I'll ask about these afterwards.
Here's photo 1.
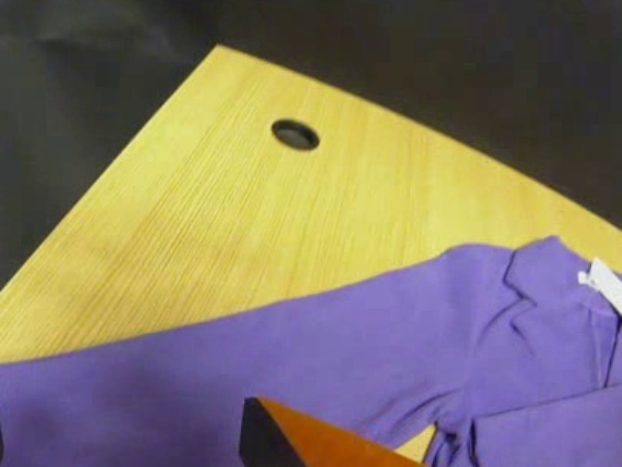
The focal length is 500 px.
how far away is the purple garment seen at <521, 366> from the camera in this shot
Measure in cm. 42.0
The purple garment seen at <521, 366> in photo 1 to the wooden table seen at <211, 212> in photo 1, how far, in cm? 33.0
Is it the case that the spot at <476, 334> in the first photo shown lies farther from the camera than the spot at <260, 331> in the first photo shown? yes
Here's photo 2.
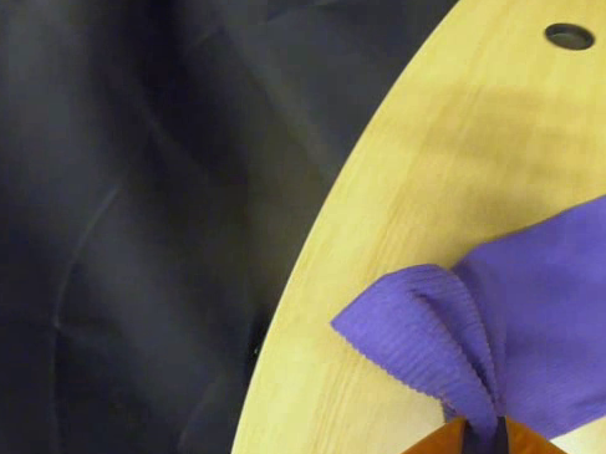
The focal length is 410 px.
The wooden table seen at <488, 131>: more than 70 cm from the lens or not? no
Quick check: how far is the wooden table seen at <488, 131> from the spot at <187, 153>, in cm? 57.5
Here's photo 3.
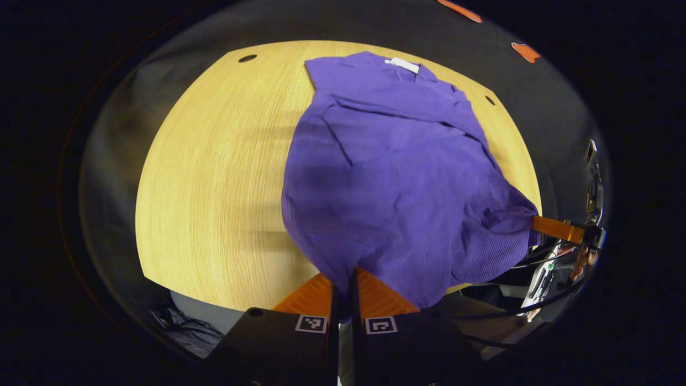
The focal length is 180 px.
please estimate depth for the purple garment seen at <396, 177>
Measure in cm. 25.6
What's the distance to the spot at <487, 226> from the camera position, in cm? 24.3
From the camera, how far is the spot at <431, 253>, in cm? 23.1
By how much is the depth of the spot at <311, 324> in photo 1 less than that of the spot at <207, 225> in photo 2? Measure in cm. 45.2
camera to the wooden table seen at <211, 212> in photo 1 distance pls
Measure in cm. 39.0
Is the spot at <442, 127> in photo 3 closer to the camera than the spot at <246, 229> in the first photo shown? yes
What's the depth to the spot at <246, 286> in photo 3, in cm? 18.7
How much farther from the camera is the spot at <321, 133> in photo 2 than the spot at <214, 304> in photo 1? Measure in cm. 51.8
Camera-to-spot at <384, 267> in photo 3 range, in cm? 20.3
